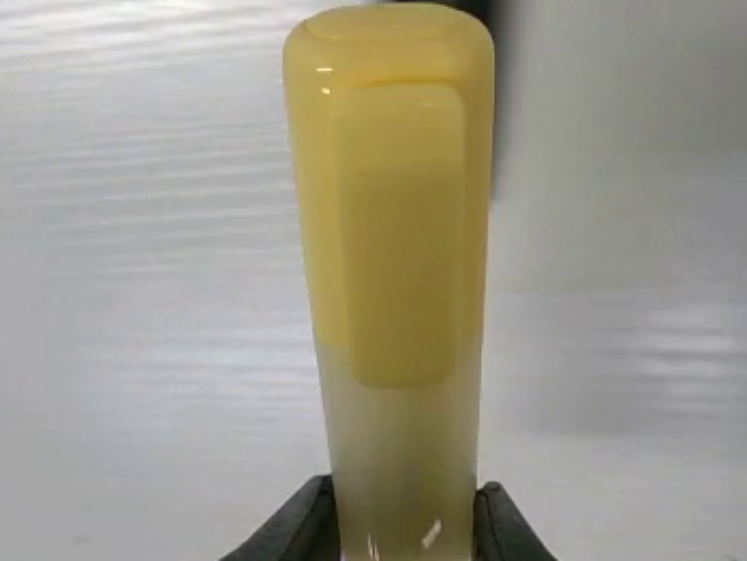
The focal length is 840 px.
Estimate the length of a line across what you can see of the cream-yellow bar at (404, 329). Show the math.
Real size ≈ 2.2 cm
Opposite edges: (315, 329), (482, 329)
Apparent size = 482 − 315 = 167 px
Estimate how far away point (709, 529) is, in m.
0.241
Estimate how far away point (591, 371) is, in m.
0.220
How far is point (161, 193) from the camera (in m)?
0.209
